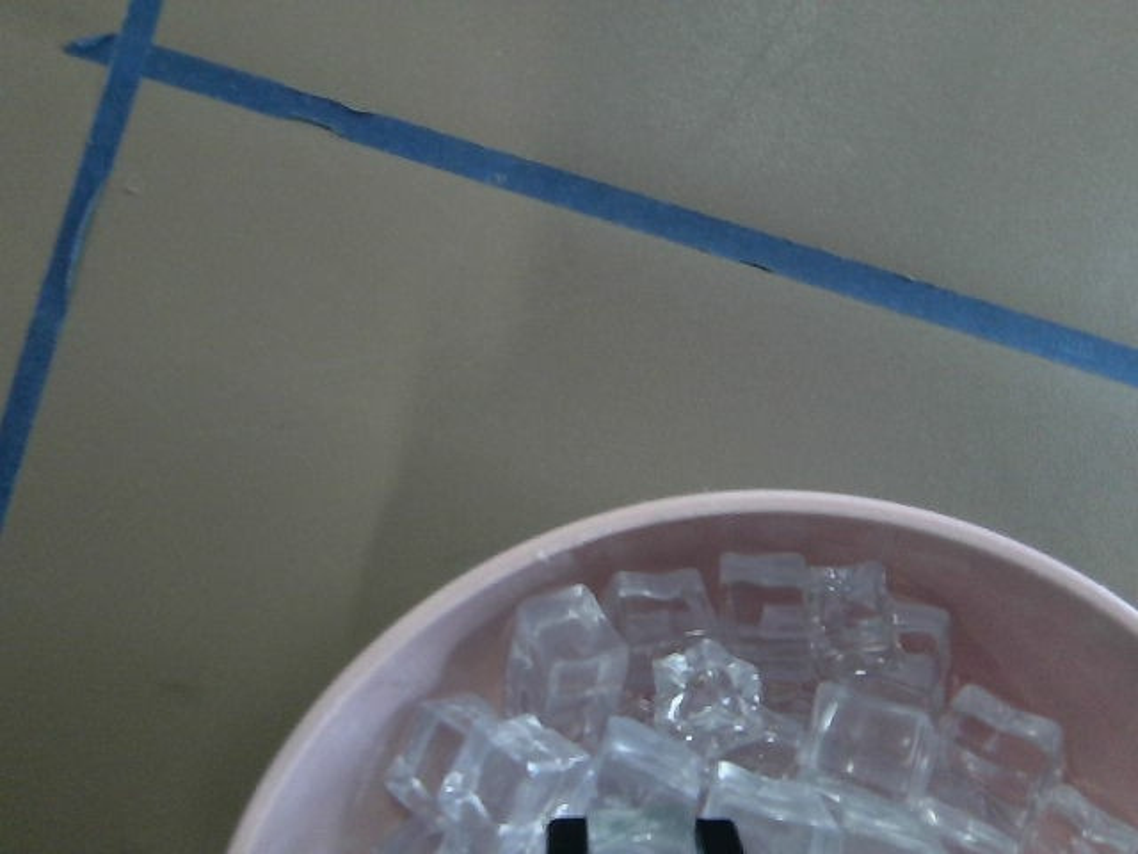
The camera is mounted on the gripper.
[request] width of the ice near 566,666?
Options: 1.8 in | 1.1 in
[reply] 1.1 in
